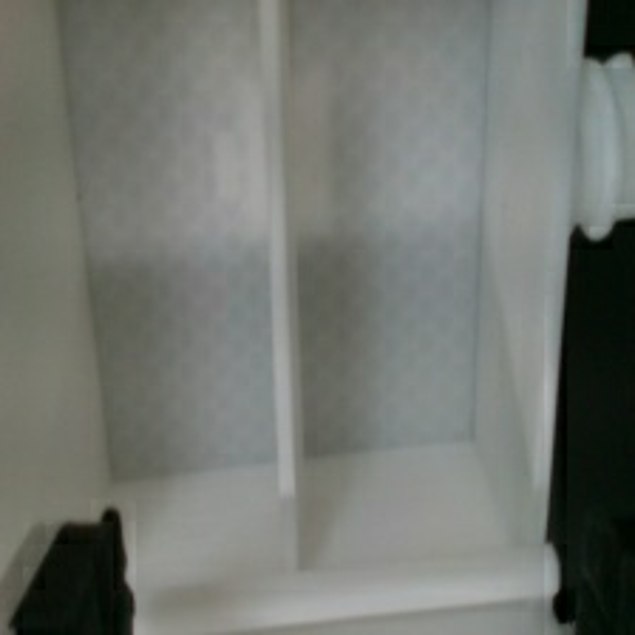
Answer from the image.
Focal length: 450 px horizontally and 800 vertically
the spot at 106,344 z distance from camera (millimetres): 146
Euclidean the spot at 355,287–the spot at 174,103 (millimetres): 64
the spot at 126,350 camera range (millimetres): 146
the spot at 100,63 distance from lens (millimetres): 131
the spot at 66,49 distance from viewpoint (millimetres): 130
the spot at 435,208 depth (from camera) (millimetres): 141
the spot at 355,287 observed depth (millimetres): 145
